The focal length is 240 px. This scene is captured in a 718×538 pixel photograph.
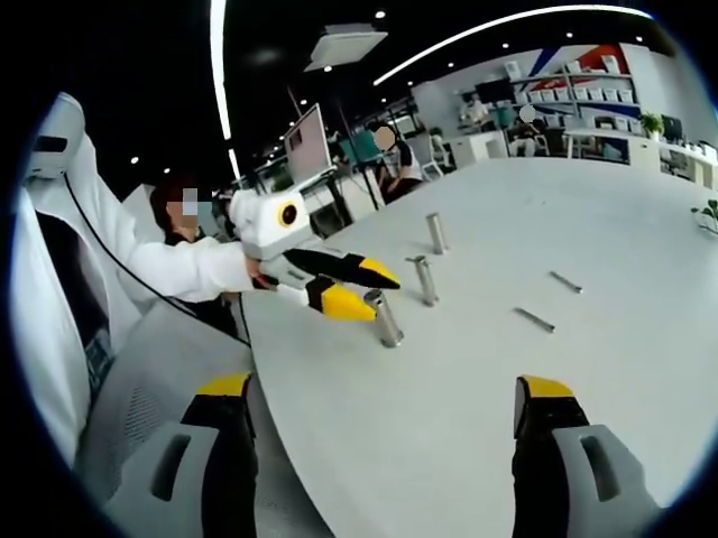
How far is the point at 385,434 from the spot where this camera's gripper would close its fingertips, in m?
0.08

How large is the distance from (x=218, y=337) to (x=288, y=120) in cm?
471.4

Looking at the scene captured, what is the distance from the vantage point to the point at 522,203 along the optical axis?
42.8 centimetres

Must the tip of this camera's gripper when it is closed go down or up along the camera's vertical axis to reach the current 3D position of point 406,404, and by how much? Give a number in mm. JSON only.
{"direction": "down", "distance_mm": 49}

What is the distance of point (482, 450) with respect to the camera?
11.9 centimetres

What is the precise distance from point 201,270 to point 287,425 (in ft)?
0.71

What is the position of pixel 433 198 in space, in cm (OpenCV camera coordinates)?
(17.1, -21.5, 64.4)

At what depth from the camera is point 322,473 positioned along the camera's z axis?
0.14 metres

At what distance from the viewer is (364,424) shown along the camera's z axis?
17.4 cm

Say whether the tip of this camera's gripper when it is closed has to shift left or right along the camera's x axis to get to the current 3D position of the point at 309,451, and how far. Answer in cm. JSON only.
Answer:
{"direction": "left", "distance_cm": 6.1}

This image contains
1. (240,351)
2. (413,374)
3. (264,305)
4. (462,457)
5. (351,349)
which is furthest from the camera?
(264,305)

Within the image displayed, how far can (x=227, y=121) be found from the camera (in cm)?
276.4

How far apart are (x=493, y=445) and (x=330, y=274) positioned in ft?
0.74

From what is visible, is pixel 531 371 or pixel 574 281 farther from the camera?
pixel 574 281

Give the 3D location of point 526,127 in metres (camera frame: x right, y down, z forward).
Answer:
(2.832, -2.722, 3.092)

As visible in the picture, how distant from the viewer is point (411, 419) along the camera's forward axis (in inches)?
6.48

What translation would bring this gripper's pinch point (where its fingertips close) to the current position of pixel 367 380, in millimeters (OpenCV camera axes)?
(-10, 43, 90)

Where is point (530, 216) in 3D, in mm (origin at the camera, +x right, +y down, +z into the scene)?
(292, -107, 367)

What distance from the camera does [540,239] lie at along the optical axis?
29.9 cm

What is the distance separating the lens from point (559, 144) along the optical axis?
283.3 centimetres

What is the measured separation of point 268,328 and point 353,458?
275 mm

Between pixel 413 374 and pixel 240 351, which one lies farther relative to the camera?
pixel 240 351

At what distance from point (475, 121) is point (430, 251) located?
174.32 inches

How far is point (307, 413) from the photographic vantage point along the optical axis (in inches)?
7.85

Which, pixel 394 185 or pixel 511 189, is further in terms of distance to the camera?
pixel 394 185

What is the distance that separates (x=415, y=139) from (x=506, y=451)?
121.60 inches

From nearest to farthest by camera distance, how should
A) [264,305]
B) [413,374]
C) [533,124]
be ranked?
1. [413,374]
2. [264,305]
3. [533,124]
